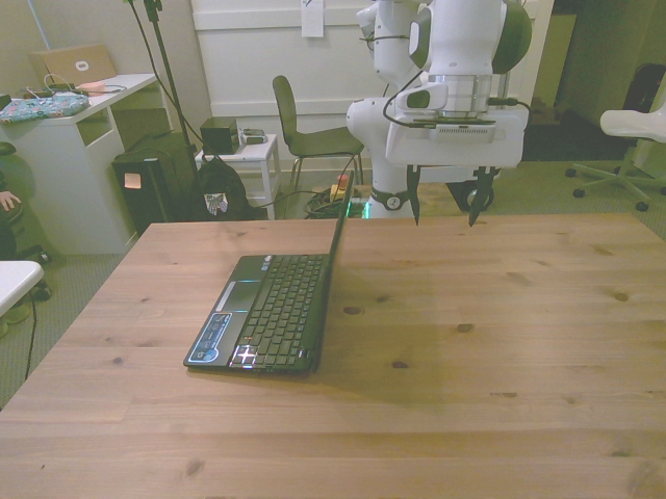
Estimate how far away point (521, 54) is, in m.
0.62
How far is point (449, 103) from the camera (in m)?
0.56
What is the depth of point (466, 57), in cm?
53.3
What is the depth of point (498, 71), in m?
0.64
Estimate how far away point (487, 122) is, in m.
0.58
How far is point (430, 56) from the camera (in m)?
0.59
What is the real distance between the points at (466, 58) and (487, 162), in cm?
15.1
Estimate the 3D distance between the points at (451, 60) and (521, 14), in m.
0.16
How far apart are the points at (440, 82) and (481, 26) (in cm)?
7.9
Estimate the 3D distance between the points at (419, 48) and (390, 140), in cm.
13.8
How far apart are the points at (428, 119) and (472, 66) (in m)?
0.09
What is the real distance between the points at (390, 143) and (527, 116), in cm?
19.7
